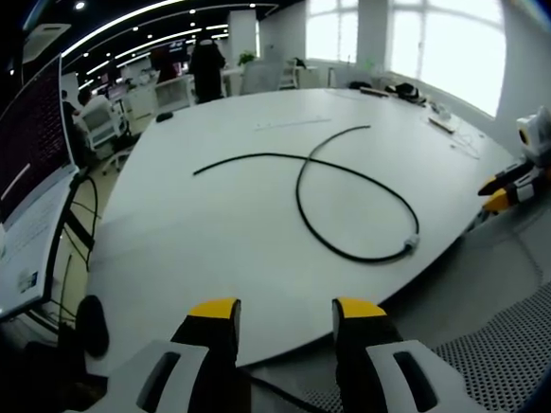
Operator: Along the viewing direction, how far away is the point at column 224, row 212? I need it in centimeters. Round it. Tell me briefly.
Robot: Around 34 centimetres.
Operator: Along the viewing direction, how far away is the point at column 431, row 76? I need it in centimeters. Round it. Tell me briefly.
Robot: Around 145 centimetres.
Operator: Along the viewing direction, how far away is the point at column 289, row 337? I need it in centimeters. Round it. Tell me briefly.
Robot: Around 19 centimetres.
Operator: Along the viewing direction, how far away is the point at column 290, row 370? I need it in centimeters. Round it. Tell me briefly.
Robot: Around 16 centimetres.
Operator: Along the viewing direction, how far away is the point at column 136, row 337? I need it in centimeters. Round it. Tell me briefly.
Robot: Around 17 centimetres.
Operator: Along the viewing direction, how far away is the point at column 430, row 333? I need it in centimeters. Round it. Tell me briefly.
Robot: Around 16 centimetres.
